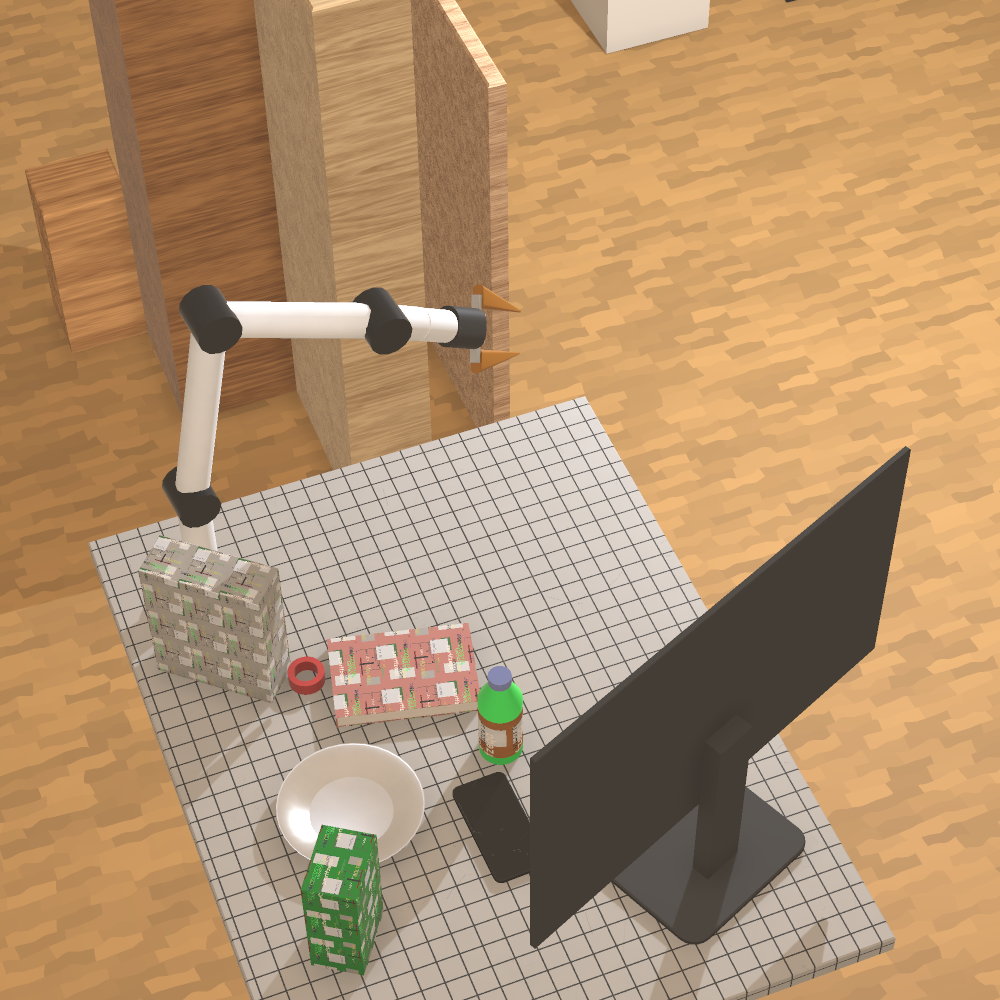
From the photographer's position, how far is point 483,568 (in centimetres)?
321.7

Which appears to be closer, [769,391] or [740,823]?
[740,823]

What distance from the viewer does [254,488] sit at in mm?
4469

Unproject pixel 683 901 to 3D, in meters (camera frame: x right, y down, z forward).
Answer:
(0.225, 0.491, 2.858)

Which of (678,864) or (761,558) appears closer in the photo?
(678,864)

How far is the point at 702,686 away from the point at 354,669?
0.642m

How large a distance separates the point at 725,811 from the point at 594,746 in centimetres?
38.2

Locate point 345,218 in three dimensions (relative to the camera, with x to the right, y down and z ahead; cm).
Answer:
(-25.4, -46.3, 384.4)

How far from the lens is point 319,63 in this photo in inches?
141.37

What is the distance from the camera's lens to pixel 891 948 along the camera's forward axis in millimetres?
2851

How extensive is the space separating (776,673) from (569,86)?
275.5 centimetres

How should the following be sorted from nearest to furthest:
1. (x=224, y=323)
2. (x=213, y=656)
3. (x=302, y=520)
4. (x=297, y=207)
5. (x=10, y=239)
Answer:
(x=224, y=323) → (x=213, y=656) → (x=302, y=520) → (x=297, y=207) → (x=10, y=239)

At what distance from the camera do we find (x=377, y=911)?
2.823 m

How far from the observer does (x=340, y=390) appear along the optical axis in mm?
4183

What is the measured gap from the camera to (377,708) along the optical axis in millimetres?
3038

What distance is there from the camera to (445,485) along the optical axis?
331.7cm

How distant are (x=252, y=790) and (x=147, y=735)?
1.155 m
